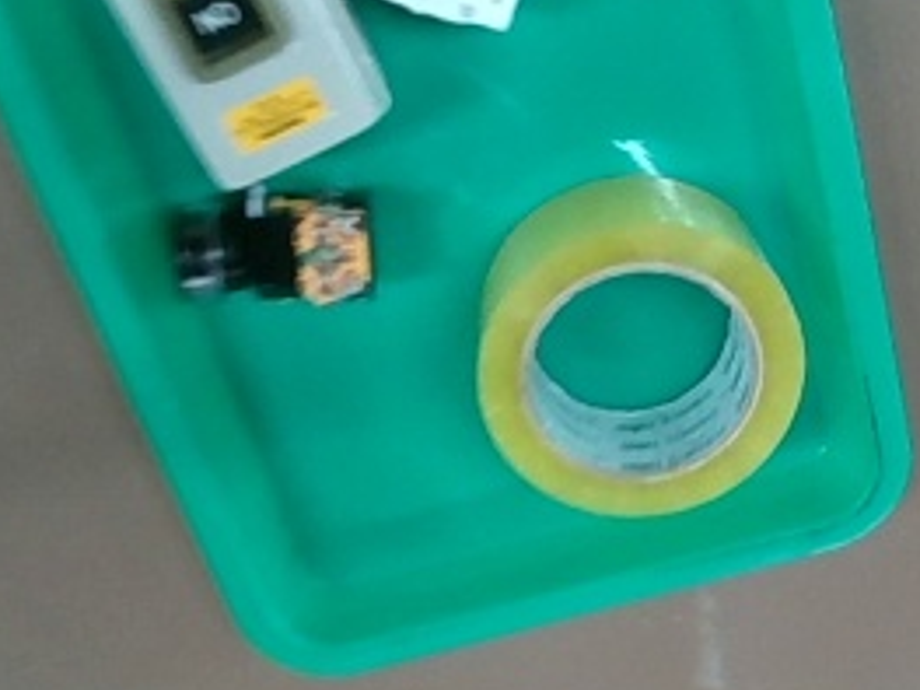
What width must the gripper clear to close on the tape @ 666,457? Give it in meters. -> 0.109m
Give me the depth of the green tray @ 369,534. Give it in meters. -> 0.542m
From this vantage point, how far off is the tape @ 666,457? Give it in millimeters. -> 490mm
